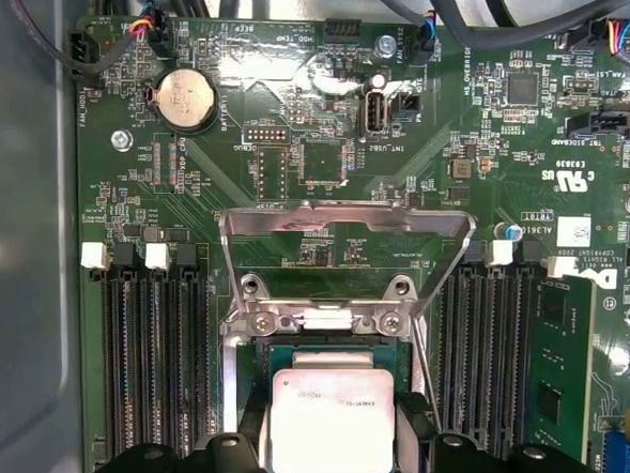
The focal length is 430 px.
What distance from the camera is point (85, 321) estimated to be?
0.498 ft

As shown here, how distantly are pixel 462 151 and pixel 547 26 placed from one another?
0.167ft

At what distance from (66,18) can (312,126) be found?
9.3cm

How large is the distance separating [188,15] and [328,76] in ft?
0.195

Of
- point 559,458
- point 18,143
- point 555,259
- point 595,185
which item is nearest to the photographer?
point 559,458

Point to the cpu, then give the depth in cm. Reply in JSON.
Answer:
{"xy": [334, 422], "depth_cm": 14.6}

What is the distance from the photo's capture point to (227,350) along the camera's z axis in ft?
0.509

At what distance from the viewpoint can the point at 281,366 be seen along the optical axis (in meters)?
0.150

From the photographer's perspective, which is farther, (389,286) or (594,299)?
(389,286)

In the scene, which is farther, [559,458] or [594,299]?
[594,299]

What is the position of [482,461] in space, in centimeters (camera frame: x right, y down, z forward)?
(4.3, 5.7, 10.6)

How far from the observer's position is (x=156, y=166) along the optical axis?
0.503ft

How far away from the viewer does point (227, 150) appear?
155 mm

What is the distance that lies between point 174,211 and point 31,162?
47mm

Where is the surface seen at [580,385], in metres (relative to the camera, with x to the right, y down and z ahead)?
(0.084, 0.047, 0.133)

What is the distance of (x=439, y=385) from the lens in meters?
0.161

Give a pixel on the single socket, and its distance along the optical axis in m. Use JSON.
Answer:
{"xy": [334, 348], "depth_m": 0.153}

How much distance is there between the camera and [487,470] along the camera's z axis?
0.343ft

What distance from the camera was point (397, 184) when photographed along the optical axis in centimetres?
15.9
